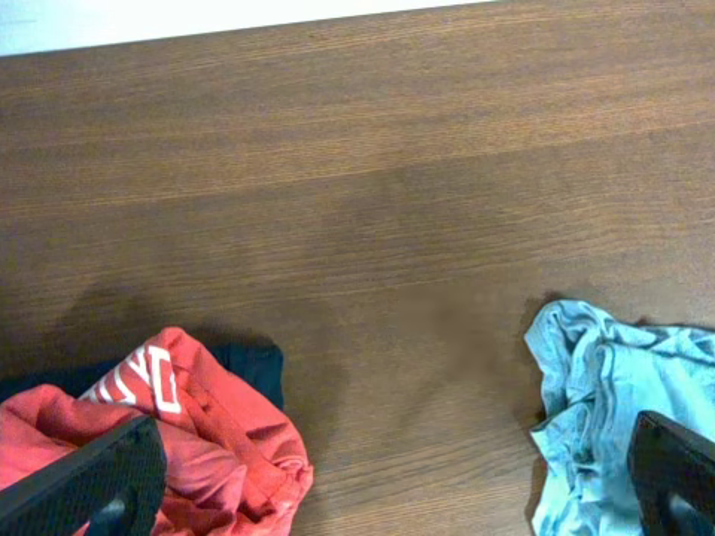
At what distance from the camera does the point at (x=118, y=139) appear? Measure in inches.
Around 17.0in
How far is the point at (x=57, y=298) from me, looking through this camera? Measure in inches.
Around 16.4in
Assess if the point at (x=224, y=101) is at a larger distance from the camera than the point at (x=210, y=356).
Yes
